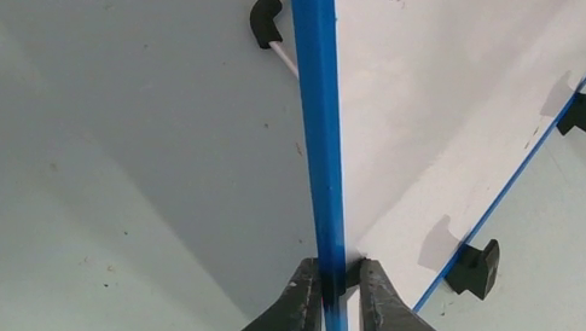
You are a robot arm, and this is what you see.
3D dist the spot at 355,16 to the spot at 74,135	14.4cm
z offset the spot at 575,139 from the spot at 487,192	9.7cm
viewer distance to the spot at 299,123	24.9cm
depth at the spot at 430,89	13.7cm
